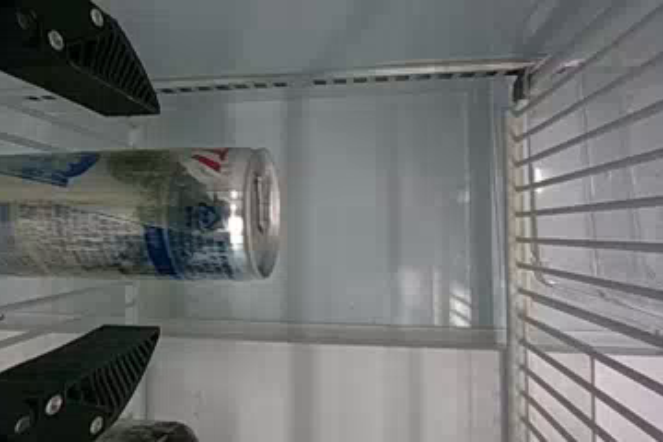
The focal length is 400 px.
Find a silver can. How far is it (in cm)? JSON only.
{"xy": [135, 214], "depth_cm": 14.0}
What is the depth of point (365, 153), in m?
0.299
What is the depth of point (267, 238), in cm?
15.7
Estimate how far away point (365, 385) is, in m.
0.287
